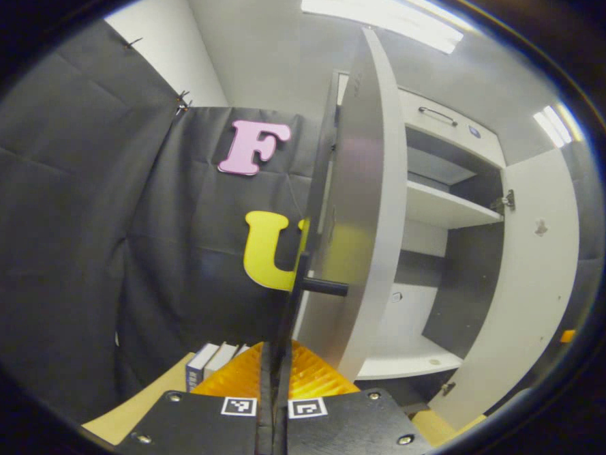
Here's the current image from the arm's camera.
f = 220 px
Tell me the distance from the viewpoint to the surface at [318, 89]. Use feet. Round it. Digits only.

6

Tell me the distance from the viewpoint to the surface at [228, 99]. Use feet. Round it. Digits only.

7

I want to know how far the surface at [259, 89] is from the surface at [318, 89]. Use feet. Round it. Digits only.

2

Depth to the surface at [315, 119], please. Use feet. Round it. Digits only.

3

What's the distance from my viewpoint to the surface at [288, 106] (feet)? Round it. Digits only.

7

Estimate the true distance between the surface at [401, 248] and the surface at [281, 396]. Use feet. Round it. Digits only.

2

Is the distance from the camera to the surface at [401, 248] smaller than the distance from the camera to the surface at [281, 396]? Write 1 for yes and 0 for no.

0

